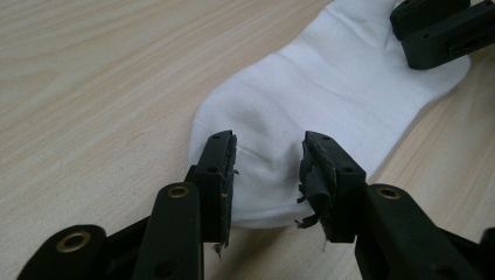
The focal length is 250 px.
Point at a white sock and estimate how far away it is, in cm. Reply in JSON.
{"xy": [326, 99], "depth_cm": 13.0}
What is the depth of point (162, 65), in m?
0.143
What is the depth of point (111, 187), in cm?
10.7
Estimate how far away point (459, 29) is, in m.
0.134
